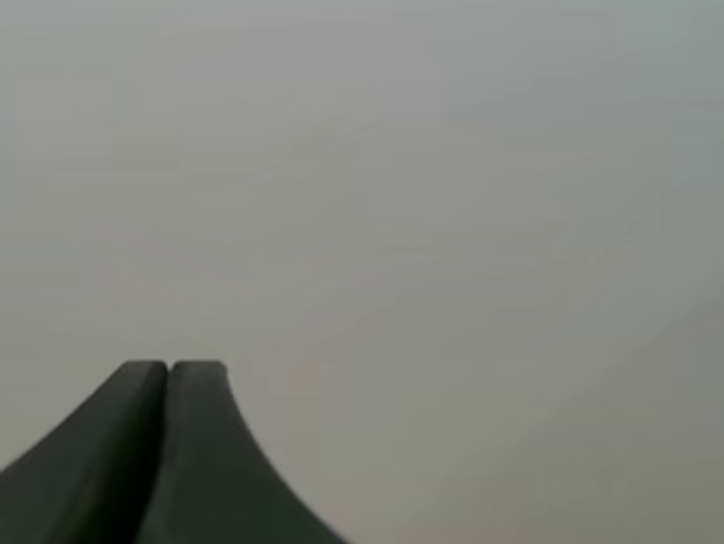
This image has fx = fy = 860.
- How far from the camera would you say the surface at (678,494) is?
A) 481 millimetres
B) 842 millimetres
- A
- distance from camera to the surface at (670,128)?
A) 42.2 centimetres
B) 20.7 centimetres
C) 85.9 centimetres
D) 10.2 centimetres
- A
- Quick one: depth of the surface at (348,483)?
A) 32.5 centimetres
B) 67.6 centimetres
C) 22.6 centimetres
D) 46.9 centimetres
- D
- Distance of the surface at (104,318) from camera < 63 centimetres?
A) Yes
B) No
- A
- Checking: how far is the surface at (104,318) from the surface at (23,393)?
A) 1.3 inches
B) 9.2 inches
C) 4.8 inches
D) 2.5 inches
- D
